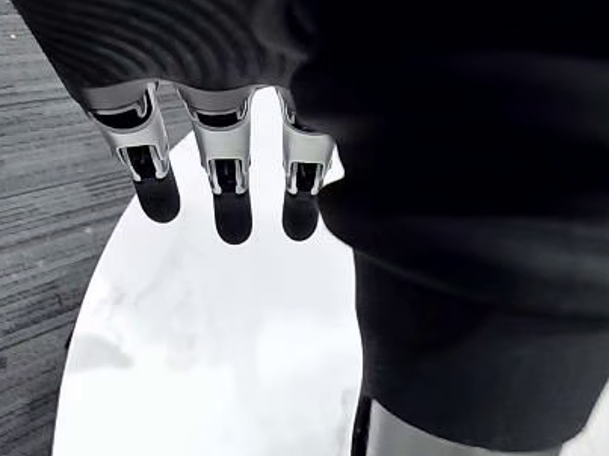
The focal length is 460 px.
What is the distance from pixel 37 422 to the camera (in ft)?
2.006

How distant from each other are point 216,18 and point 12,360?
71.4cm

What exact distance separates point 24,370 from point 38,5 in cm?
69.3

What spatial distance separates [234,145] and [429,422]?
0.430 feet

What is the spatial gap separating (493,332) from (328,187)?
0.099 ft

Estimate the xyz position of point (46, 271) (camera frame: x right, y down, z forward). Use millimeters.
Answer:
(-383, 66, 692)

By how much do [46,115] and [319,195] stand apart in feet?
2.774

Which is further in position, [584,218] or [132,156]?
[132,156]

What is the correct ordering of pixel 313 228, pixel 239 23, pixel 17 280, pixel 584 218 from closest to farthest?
pixel 584 218 → pixel 239 23 → pixel 313 228 → pixel 17 280

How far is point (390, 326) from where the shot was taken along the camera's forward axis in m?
0.060

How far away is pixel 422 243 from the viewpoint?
5.3 centimetres

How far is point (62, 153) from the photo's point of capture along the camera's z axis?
30.37 inches

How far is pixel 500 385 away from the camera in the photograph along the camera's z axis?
53mm

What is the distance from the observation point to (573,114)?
4.6 cm

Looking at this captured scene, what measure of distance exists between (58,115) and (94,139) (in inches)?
2.48

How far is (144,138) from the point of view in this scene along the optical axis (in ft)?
0.494

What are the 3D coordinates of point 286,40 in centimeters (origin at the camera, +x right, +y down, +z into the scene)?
(-0.2, -2.4, 6.4)

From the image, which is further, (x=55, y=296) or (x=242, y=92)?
(x=55, y=296)

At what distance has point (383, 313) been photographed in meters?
0.060

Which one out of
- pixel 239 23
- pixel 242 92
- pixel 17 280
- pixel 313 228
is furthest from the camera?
pixel 17 280

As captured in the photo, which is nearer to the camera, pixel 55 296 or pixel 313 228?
pixel 313 228

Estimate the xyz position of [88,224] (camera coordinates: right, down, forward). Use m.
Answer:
(-0.339, -0.003, 0.742)

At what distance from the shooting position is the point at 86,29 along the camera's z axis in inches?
3.21
